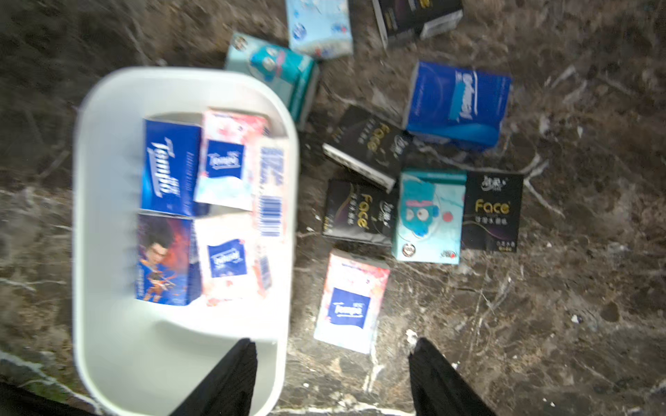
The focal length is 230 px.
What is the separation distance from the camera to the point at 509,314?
0.220 meters

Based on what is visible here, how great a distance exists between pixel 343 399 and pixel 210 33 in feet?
1.189

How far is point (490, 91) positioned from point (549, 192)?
0.352 ft

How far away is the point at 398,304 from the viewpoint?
0.746ft

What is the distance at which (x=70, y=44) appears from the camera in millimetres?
237

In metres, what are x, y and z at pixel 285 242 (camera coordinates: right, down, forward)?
(-0.031, 0.020, 0.170)

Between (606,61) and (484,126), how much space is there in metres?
0.132

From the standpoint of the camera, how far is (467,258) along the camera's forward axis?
0.222 meters

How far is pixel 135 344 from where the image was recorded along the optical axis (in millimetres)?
220

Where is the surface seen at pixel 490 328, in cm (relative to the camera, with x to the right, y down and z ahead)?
(15.3, 10.2, 22.2)

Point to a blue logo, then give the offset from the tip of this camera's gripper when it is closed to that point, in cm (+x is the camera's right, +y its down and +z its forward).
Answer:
(351, 302), offset (1.8, 2.2, 10.5)

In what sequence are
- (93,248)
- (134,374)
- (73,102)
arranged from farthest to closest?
(73,102) > (134,374) > (93,248)

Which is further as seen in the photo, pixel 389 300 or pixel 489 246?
pixel 389 300

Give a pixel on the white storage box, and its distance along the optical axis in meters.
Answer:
[108,180], 0.187 meters

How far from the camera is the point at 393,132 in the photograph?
0.198 metres

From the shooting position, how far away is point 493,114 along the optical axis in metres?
0.186

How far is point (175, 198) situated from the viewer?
0.200m

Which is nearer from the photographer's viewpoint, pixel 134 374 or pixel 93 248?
pixel 93 248

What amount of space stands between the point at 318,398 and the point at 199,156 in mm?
245
